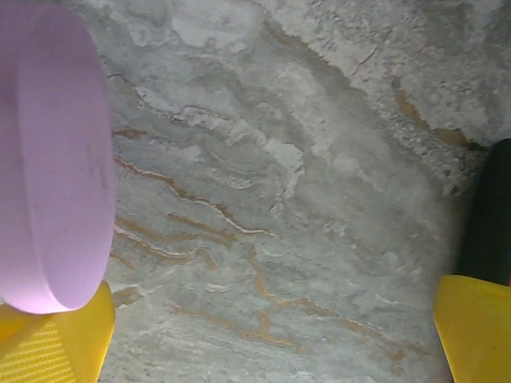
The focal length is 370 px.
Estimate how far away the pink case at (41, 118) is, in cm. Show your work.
Actual size ~ 5.4 cm
Edges: (41, 3), (41, 313)
Size in the image = 313 - 3 = 310 px
Depth = focal length * actual size / size in the image = 370 * 5.4 / 310 = 6.4 cm
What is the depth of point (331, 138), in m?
0.112
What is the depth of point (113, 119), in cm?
10.4
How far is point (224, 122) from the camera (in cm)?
10.7
